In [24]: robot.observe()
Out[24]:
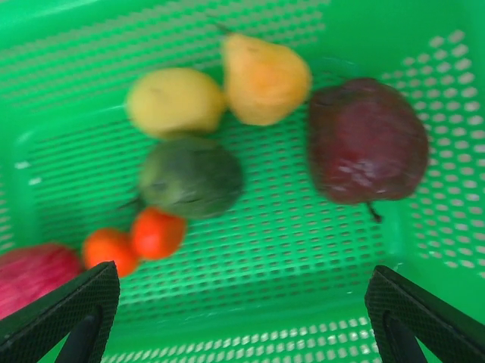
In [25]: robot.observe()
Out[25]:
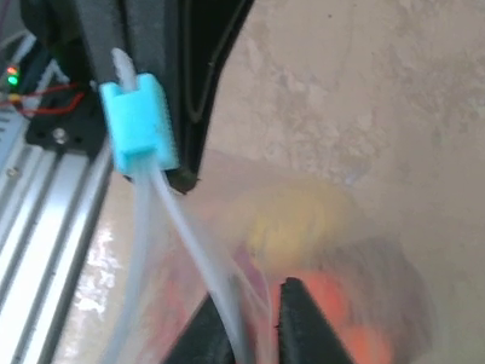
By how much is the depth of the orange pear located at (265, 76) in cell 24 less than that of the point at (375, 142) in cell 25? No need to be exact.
11 in.
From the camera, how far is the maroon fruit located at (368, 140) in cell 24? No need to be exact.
6 in.
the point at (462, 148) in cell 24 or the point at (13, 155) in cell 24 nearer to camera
The point at (462, 148) in cell 24.
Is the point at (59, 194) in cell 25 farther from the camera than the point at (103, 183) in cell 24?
Yes.
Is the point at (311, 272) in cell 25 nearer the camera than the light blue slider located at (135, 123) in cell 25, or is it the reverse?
The light blue slider located at (135, 123) in cell 25.
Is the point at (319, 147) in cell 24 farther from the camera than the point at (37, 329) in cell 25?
No.
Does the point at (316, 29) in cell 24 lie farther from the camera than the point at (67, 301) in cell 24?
Yes.
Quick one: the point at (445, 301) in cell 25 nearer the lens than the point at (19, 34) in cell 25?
Yes.
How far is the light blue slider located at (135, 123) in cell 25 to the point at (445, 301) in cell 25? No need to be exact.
15 in.
